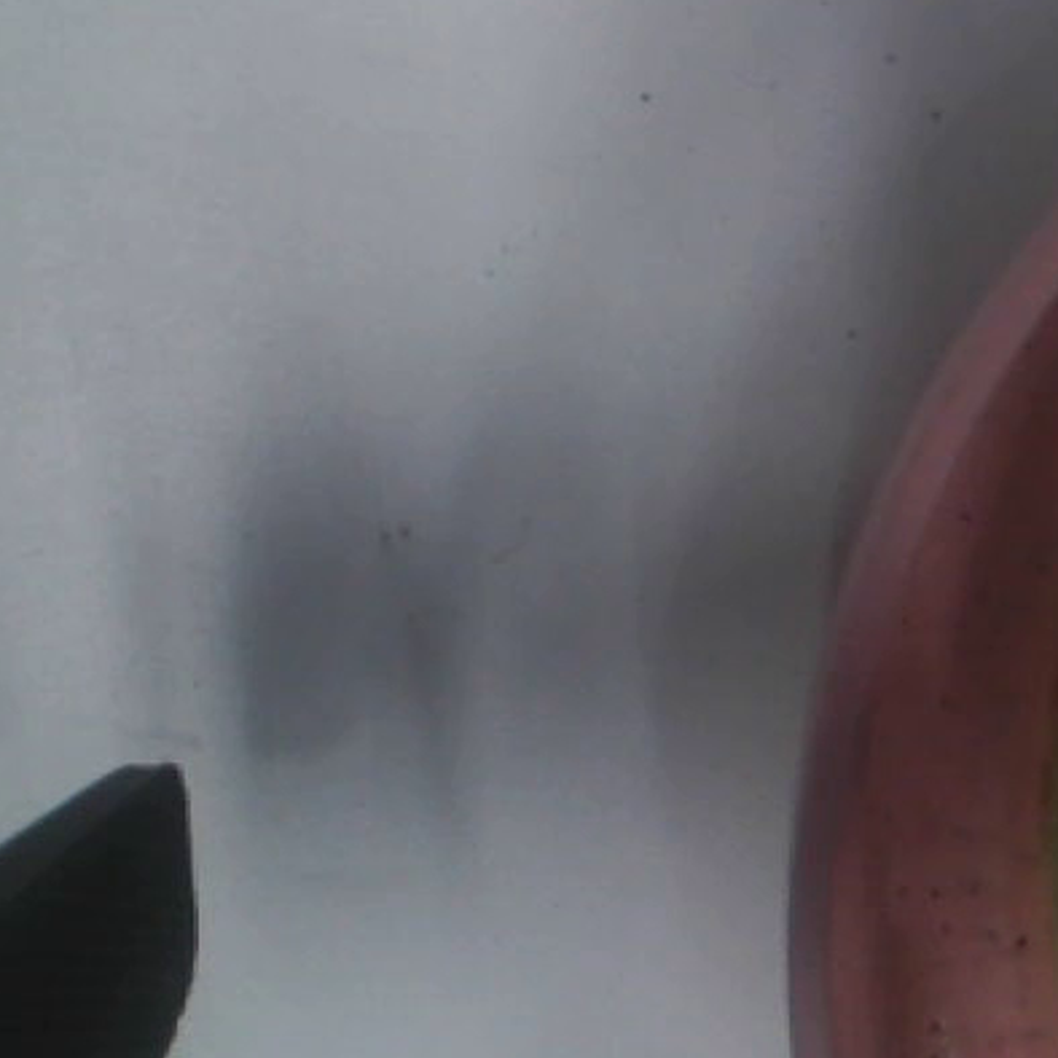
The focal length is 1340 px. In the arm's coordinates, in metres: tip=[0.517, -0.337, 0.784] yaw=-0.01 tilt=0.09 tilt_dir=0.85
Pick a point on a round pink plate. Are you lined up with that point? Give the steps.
Round pink plate: pixel (935, 729)
Where the gripper would land: (652, 771)
Offset right in the image ≈ 0.026 m
Offset up in the image ≈ 0.009 m
Image right, in the arm's axes = (cos(yaw), sin(yaw)) = (cos(-0.01), sin(-0.01)) = (1.000, -0.010)
Image up, in the arm's axes = (-sin(yaw), cos(yaw)) = (0.010, 1.000)
Move = offset right * image right + offset up * image up = 0.026 * (1.000, -0.010) + 0.009 * (0.010, 1.000) = (0.026, 0.009) m
Target = tip + move = (0.517, -0.337) + (0.026, 0.009) = (0.543, -0.328) m
Distance to move = sqrt(0.026^2 + 0.009^2) = 0.028 m
Lined up (within 0.02 m)? 0.028 >= 0.02, so no
